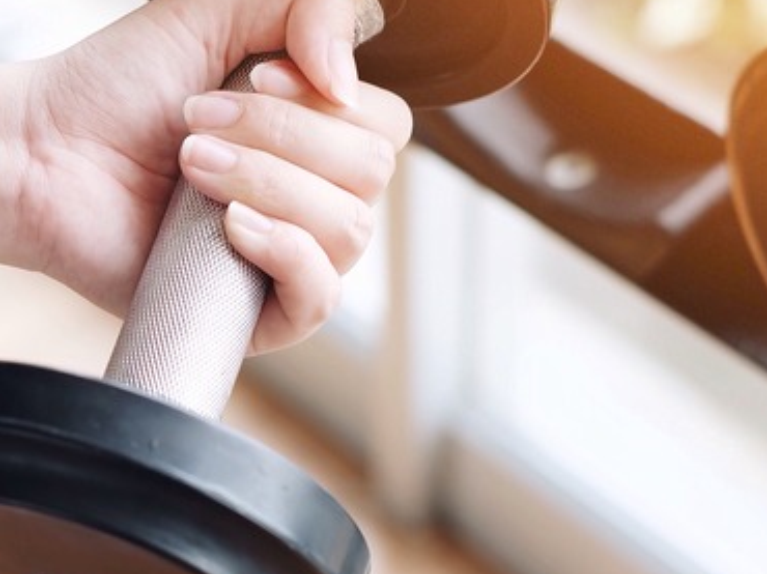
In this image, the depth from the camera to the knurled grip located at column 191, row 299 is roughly 77 cm.
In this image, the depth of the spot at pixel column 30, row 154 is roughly 87 cm.
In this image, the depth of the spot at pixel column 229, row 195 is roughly 80 cm.
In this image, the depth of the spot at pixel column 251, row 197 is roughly 80 cm.
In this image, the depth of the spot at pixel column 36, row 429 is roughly 70 cm.
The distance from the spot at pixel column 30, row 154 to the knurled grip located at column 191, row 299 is 11 cm.
